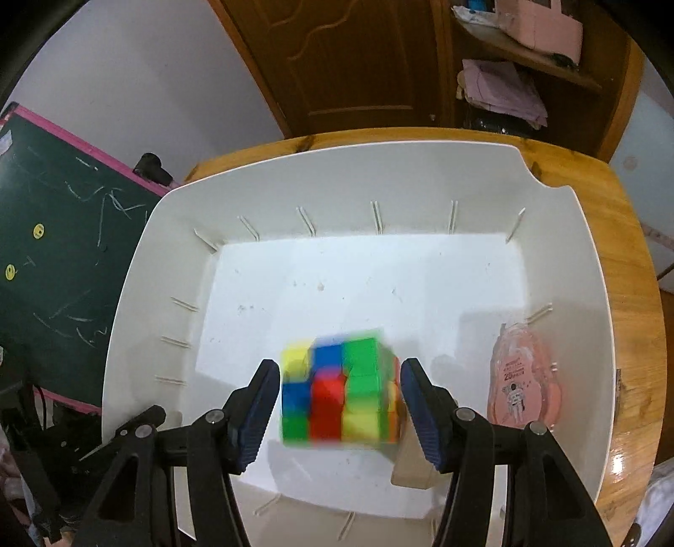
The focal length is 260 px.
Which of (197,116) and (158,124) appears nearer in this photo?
(158,124)

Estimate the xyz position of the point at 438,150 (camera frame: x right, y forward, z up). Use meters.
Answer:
(0.058, 0.129, 0.087)

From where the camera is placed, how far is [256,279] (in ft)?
0.743

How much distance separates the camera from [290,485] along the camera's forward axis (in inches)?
6.20

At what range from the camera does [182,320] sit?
0.722 feet

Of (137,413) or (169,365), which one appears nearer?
(137,413)

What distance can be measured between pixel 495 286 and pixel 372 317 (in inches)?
3.84

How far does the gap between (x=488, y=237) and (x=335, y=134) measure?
224 mm

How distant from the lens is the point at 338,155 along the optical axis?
0.144 metres

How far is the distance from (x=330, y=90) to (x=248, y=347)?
1253 mm

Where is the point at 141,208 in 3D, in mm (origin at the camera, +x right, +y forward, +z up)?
(-421, 404, 187)

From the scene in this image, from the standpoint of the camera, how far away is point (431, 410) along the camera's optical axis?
3.00 inches

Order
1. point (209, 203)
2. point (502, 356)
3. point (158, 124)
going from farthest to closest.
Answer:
point (158, 124), point (209, 203), point (502, 356)

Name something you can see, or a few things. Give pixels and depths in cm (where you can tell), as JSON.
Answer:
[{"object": "beige block", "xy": [415, 463], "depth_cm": 12.3}, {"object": "white bin", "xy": [139, 295], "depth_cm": 17.2}, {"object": "pink round case", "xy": [522, 381], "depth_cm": 11.9}, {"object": "multicoloured puzzle cube", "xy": [339, 394]}]

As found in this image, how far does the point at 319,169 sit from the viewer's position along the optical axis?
15.7cm

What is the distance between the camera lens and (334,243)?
0.218 m

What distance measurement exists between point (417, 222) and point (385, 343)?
9.8cm

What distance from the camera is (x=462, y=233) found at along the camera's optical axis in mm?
192
